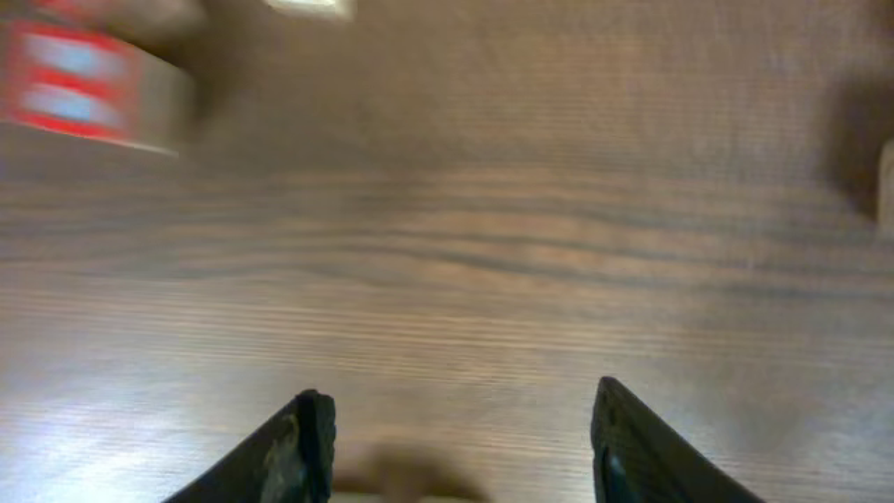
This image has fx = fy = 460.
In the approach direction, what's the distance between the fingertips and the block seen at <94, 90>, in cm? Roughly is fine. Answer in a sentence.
Along the tool axis, the block seen at <94, 90> sits beyond the tool tip by 8 centimetres.
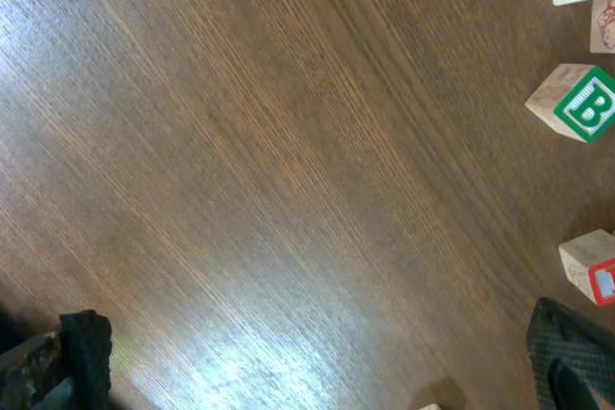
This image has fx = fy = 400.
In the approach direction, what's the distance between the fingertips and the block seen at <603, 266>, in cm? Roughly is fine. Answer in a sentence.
Along the tool axis, the block seen at <603, 266> sits beyond the tool tip by 12 centimetres.
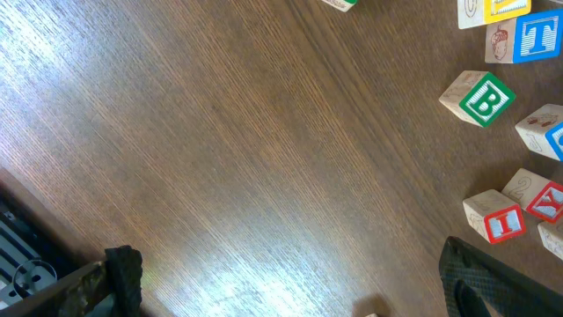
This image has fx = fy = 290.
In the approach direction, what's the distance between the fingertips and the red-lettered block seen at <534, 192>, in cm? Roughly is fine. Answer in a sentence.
Along the tool axis, the red-lettered block seen at <534, 192> sits beyond the tool tip by 13 centimetres.
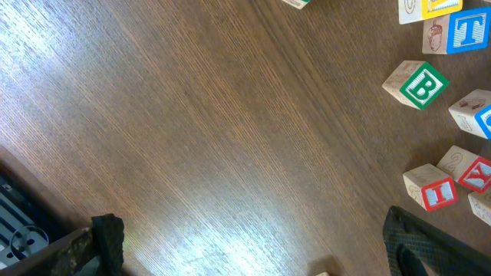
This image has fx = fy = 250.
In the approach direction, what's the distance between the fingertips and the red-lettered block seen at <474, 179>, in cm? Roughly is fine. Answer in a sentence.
Along the tool axis, the red-lettered block seen at <474, 179> sits beyond the tool tip by 12 centimetres.
